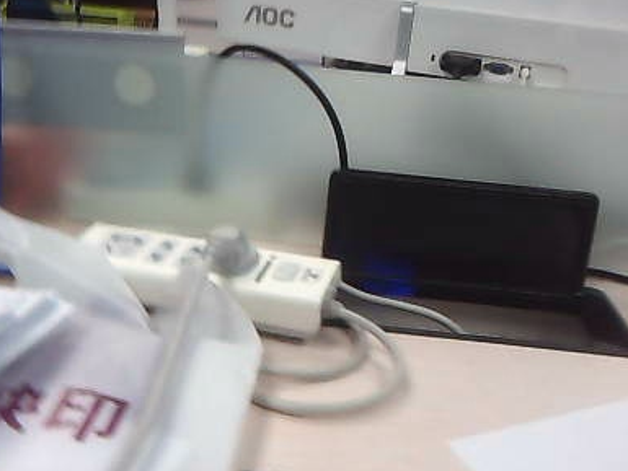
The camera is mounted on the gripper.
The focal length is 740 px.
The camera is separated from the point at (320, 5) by 784 millimeters.
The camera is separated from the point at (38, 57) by 624 millimeters.
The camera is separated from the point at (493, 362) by 515 millimeters.
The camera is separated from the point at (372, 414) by 446 millimeters.
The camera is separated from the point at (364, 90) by 619 millimeters.
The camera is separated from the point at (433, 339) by 535 millimeters.
